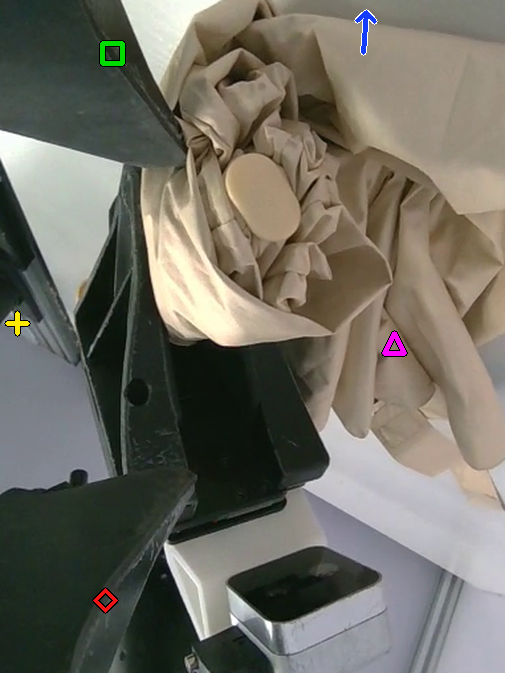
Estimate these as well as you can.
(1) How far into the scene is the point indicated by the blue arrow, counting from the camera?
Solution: Around 13.4 centimetres
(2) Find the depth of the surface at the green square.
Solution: Around 8.6 centimetres
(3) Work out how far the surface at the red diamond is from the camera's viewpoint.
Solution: Around 8.3 centimetres
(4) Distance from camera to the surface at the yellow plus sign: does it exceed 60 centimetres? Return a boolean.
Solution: True
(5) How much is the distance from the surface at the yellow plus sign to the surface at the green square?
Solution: Around 78.2 centimetres
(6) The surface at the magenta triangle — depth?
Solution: Around 20.3 centimetres
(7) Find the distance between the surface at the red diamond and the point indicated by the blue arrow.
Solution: Around 14.9 centimetres
